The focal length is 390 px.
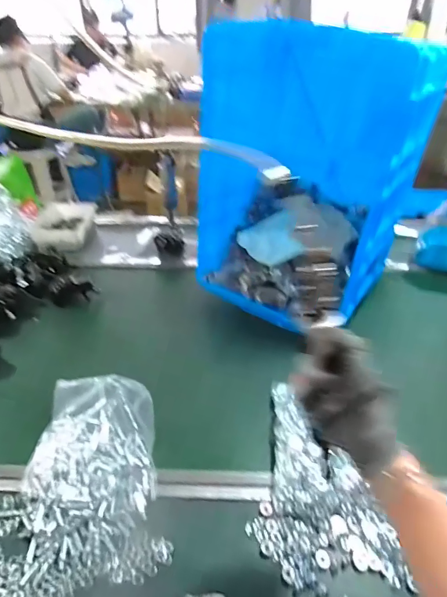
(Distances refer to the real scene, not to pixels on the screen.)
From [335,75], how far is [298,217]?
0.987 feet

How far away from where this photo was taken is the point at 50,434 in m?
0.634

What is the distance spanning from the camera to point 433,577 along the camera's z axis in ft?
1.105

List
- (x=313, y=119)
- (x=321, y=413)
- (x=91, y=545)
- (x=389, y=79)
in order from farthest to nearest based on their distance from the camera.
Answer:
(x=313, y=119), (x=389, y=79), (x=91, y=545), (x=321, y=413)

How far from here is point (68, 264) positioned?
3.598 feet

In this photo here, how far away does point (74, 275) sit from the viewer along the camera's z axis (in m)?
0.978

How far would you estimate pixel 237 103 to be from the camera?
0.868 meters

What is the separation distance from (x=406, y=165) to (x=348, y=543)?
0.715 metres

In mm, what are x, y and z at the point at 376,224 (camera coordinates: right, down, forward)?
(281, -135, 726)

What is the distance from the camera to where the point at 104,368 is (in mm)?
878

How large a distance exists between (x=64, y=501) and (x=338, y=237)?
0.725 meters

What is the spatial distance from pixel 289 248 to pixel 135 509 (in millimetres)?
611

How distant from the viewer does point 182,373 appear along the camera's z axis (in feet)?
2.927

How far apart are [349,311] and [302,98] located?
48.7 centimetres

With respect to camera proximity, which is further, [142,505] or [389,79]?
[389,79]

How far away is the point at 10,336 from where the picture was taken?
855mm

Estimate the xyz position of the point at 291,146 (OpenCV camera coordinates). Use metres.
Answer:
(0.160, -0.358, 0.939)

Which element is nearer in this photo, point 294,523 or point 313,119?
point 294,523

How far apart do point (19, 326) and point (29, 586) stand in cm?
53.8

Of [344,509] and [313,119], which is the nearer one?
[344,509]

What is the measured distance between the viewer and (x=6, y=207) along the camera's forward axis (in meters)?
1.166

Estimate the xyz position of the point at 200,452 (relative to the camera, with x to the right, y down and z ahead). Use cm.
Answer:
(-5.0, 33.7, 85.2)

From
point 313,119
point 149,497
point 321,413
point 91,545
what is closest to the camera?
point 321,413
